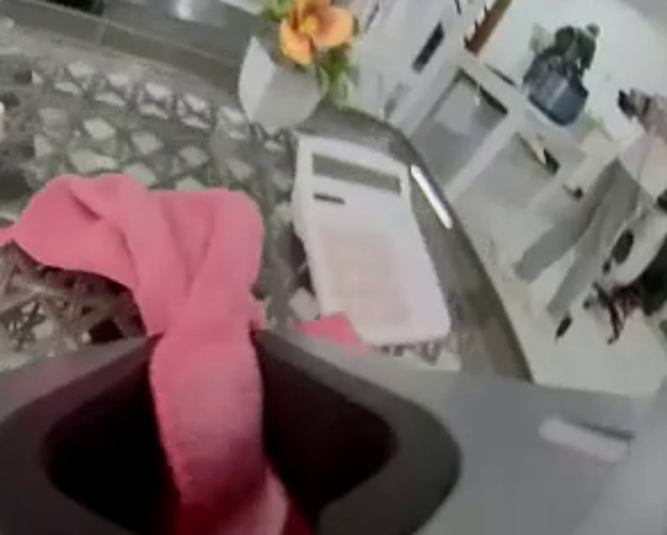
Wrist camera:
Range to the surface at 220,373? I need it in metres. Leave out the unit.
0.102
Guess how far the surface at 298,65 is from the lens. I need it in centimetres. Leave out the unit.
26.2
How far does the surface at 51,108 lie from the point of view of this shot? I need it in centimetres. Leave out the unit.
18.3
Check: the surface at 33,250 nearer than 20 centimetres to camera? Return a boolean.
True
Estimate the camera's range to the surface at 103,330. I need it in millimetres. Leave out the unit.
149
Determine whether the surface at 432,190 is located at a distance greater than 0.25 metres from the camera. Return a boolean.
True
